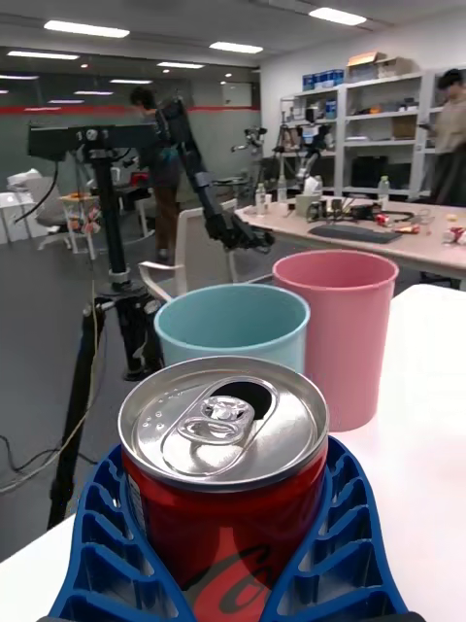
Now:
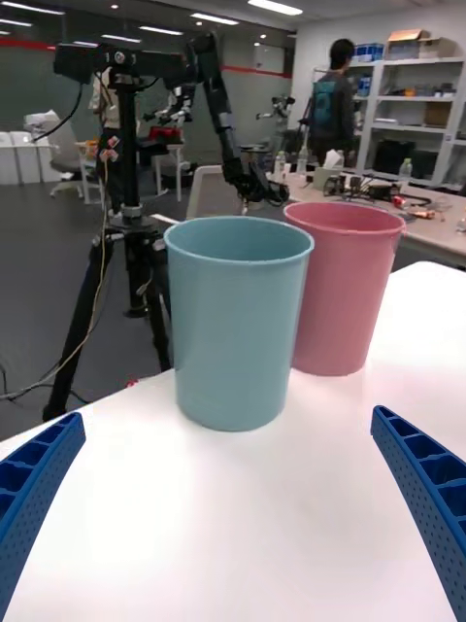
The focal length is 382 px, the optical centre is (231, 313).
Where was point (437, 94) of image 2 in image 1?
[401, 109]
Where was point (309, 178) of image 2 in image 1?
[291, 206]
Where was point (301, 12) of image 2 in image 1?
[262, 49]
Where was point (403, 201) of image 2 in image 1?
[386, 218]
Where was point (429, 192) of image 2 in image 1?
[410, 206]
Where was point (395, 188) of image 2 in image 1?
[377, 206]
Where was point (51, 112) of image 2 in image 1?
[33, 170]
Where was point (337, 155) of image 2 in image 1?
[315, 181]
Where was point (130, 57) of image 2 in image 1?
[102, 133]
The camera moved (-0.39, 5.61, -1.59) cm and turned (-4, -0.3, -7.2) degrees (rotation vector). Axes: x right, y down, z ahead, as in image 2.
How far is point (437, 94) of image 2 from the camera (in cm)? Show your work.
Match in image 1: (401, 109)
Lens distortion: small
Without the rotation = (401, 109) rotated by (4, 0.3, 7.2) degrees = (437, 97)
Disparity in y = 97 - 94 = 3 px, too small to triangulate
Estimated depth ~ 596.7 cm
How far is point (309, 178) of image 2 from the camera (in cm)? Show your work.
Match in image 1: (291, 206)
Lens distortion: small
Without the rotation = (291, 206) rotated by (4, 0.3, 7.2) degrees = (309, 185)
Disparity in y = 185 - 178 = 7 px, too small to triangulate
Estimated depth ~ 265.8 cm
